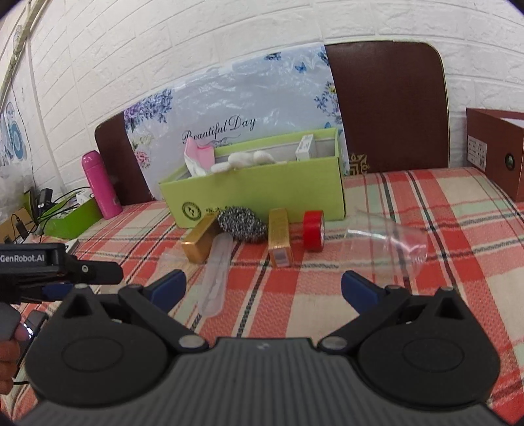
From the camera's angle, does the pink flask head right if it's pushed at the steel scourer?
yes
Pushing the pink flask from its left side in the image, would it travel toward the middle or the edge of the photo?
the middle
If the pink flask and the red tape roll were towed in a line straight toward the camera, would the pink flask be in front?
no
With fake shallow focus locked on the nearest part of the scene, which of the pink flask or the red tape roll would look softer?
the pink flask
